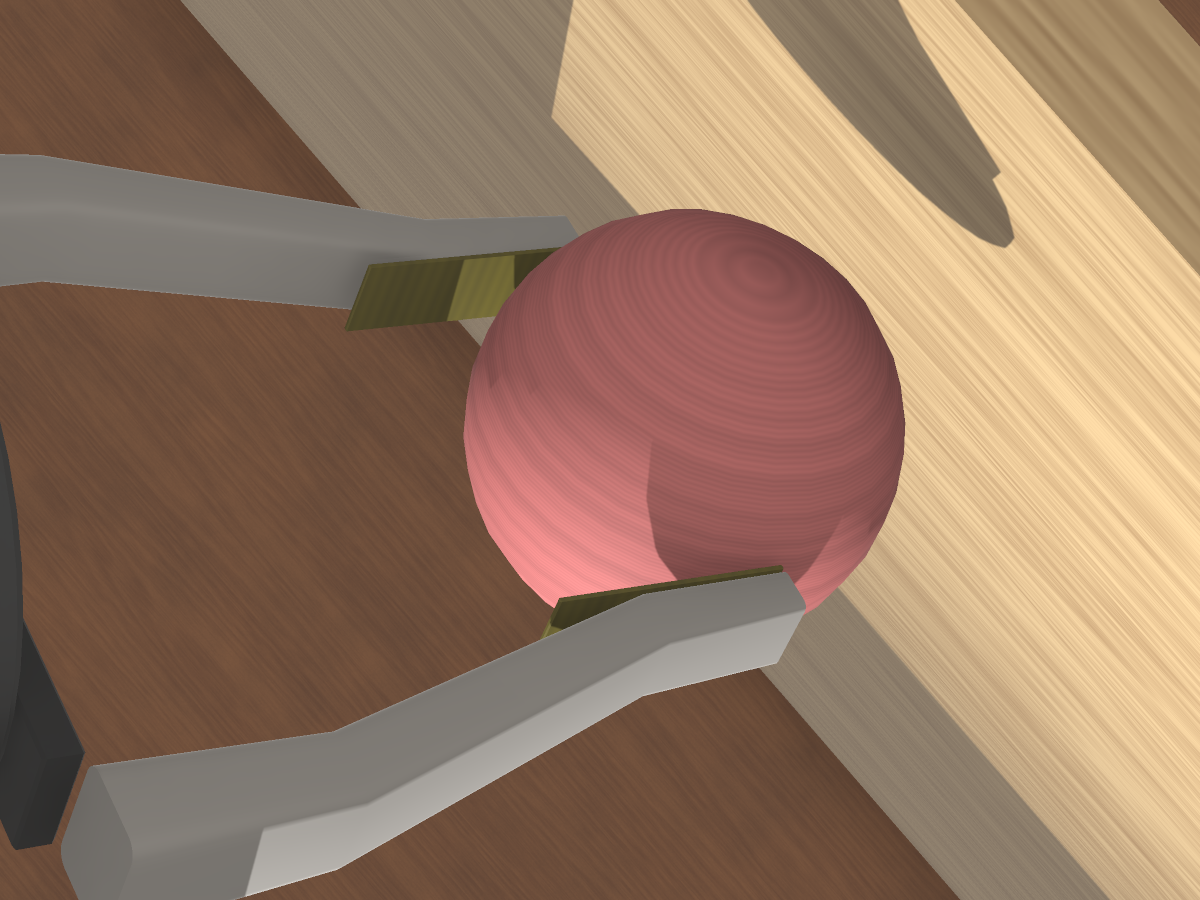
Q1. Is the spot at pixel 99,564 farther from the camera than the ball @ 683,411, or is it the other way around? Tell me briefly.
A1. The spot at pixel 99,564, I'd say.

Q2. Which has the larger depth value, the spot at pixel 868,288 or the spot at pixel 312,827? Tell me briefly.
A2. The spot at pixel 868,288.

Q3. Checking: how far is the spot at pixel 525,276 from my camera right now in centimetres? Tell me briefly.
A3. Around 57.1 cm.

Q4. camera to the spot at pixel 75,713 distance pls
Answer in centimetres. Tell me briefly.
A4. Roughly 172.5 cm.

